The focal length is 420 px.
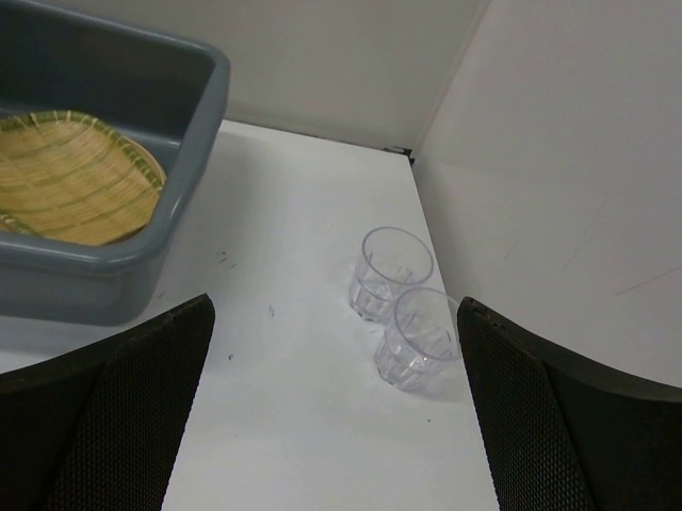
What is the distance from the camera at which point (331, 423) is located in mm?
404

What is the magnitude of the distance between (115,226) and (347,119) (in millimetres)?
435

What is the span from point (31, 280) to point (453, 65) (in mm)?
627

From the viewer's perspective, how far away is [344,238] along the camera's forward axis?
0.577m

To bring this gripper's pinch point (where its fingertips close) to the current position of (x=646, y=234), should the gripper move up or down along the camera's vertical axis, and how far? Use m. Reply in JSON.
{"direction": "up", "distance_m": 0.033}

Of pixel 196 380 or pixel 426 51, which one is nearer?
pixel 196 380

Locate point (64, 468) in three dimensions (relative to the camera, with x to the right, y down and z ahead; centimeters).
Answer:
(-5.0, 3.8, 7.3)

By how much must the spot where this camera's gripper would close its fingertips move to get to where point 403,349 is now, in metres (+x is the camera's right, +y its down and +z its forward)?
(0.056, 0.074, 0.250)

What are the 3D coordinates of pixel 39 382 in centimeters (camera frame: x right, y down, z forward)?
(-5.4, 2.3, 7.2)

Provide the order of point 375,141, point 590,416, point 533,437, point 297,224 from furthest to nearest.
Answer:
point 375,141 > point 297,224 > point 533,437 > point 590,416

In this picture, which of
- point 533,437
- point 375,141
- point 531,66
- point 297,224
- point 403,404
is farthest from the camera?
point 375,141

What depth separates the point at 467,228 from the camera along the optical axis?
587 mm

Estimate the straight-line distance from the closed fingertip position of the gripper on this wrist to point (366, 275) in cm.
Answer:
30.2

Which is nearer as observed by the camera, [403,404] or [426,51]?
[403,404]

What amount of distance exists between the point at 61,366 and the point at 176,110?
562 millimetres

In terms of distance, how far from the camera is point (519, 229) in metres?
0.474

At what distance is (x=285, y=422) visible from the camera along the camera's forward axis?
1.288ft

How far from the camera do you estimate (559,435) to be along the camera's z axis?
0.249 ft

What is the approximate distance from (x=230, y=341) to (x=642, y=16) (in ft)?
1.564

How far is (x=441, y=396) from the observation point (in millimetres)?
457

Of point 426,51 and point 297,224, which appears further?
point 426,51

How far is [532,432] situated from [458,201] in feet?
1.833

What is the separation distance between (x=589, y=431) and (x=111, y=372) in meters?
0.090

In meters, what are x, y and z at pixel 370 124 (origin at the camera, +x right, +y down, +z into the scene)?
(0.035, -0.228, 0.742)

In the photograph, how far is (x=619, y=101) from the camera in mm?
360

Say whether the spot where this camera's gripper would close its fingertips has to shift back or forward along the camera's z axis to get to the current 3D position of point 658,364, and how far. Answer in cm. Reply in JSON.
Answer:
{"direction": "forward", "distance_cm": 15.2}

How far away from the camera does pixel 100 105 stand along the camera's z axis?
56.1cm
